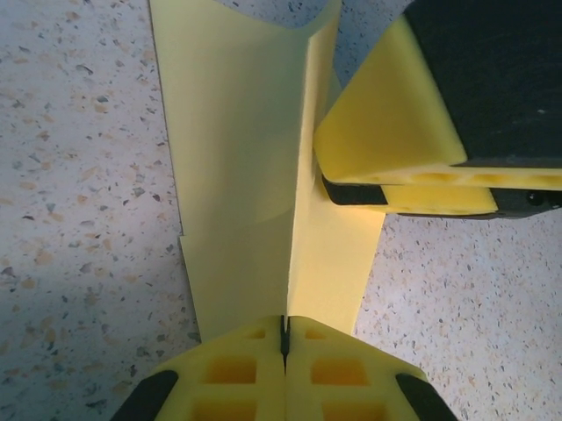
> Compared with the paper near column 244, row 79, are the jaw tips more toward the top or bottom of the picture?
Bottom.
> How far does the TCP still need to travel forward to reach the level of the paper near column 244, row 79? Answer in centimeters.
8 cm.
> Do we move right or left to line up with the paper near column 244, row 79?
Left.
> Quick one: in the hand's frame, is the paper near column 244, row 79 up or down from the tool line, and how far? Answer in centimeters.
Up 6 cm.
